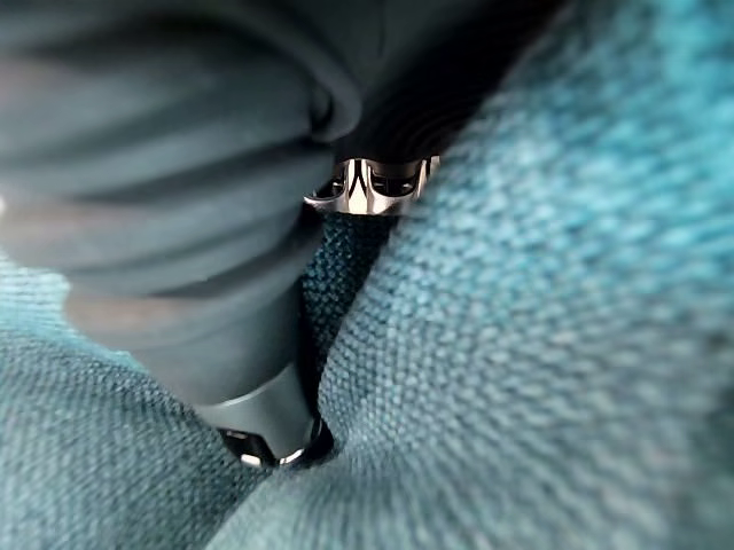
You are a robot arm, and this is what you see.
Operator: Estimate the distance from the camera to the fabric at (516, 345). Report lengths in mm. Leave out the unit.
Robot: 46
Operator: What distance separates the spot at (419, 281) from the camera? Report lengths in mm. Leave out the unit.
Robot: 56
Operator: From the camera, how far is the spot at (463, 249)? Report lengths in mm. Leave out the unit.
Robot: 50
Operator: Check if the spot at (397, 64) is closer to camera than the spot at (685, 62).
Robot: no
Operator: If I drew a straight line from the fabric at (516, 345) to the spot at (397, 64), how long would it be? Report lengths in mm. Leave out the unit.
Robot: 52
Operator: how far between the spot at (463, 249) and the spot at (235, 272)
Report lengths in mm. Leave out the unit.
Robot: 37
Operator: In this picture, how far from the camera is the spot at (255, 313)? Report lengths in mm. Leave out the unit.
Robot: 64
Operator: What distance separates the spot at (235, 272) from the camera? Report lengths in mm. Leave out the unit.
Robot: 58
